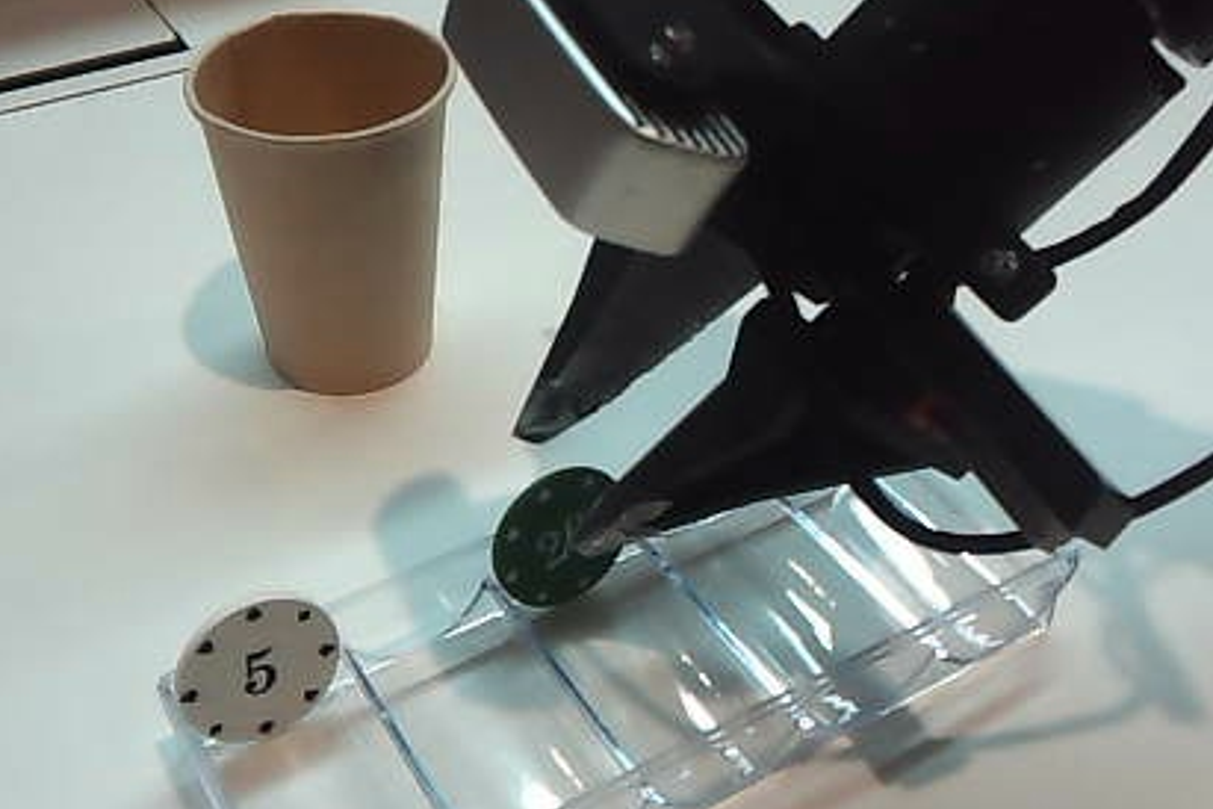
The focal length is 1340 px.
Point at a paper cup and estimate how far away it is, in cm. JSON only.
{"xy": [323, 193], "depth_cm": 34.9}
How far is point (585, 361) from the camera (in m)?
0.309
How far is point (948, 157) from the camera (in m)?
0.243
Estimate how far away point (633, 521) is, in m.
0.304
